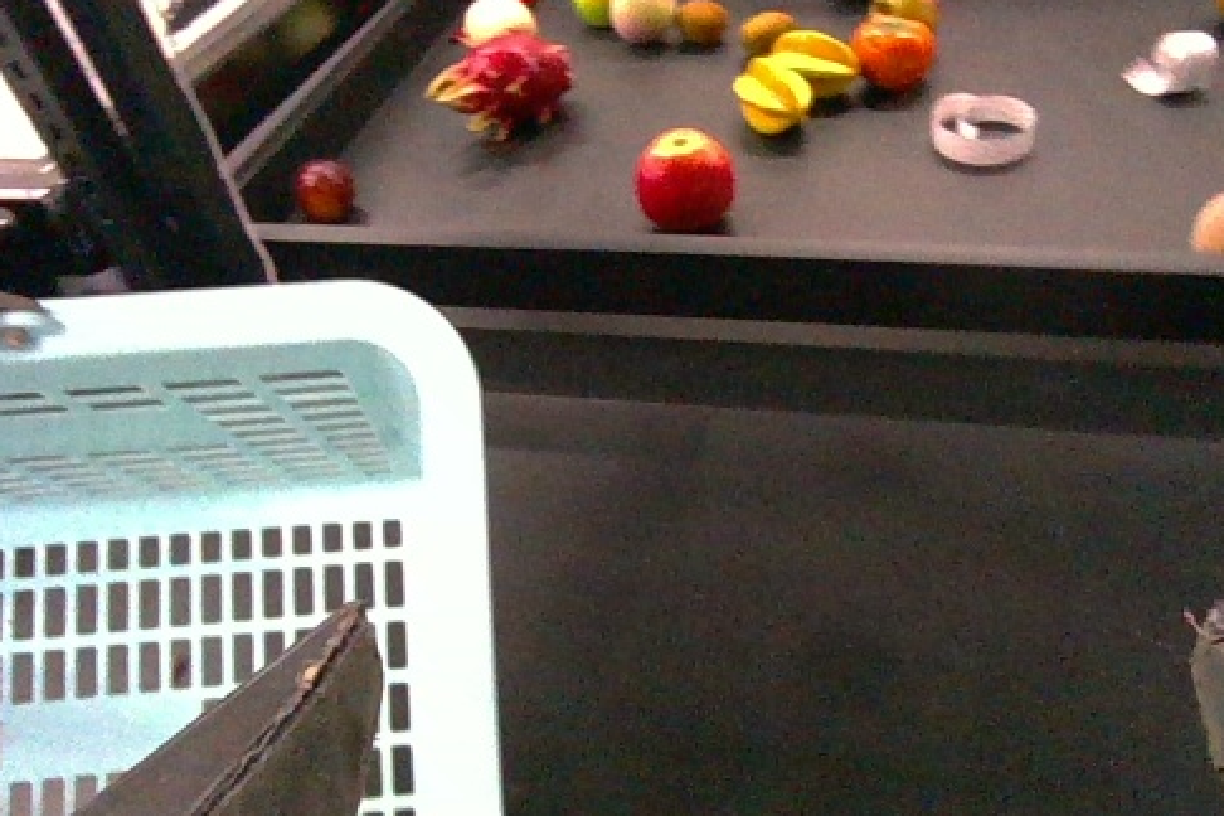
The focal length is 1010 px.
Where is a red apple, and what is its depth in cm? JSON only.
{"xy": [683, 170], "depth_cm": 91.6}
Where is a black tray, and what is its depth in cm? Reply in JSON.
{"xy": [850, 724], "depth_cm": 57.8}
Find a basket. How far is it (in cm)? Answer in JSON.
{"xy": [122, 504], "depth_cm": 45.4}
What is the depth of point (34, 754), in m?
0.446
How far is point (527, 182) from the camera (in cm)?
105.2
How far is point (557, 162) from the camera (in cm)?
107.6
